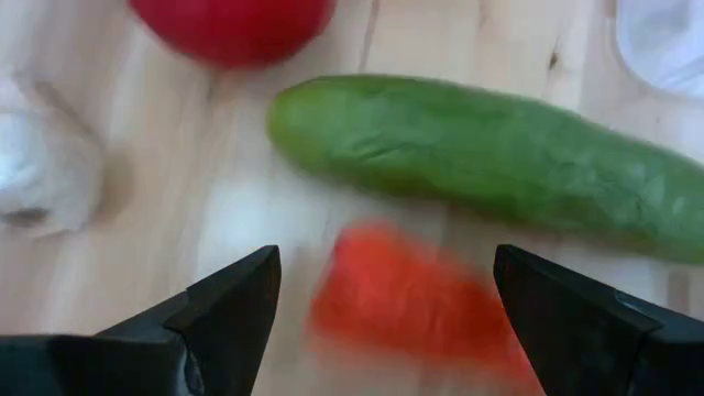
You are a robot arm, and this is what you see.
[request] Suppose the right side of the image were blacked out. Would the green cucumber be hidden?
[reply] Yes.
[request] If the column index for the red tomato at pixel x=240, y=33 were accidentally copied from the green cucumber, would it be too small or too large, with columns numbered left to right?
[reply] Too large.
[request] Zoomed in at the bottom of this image and scrolling up, which of the green cucumber or the red tomato at pixel x=240, y=33 comes into view first?
[reply] The green cucumber.
[request] Suppose the photo is turned upside down. Does the red tomato at pixel x=240, y=33 end up nearer the bottom than the green cucumber?
[reply] Yes.
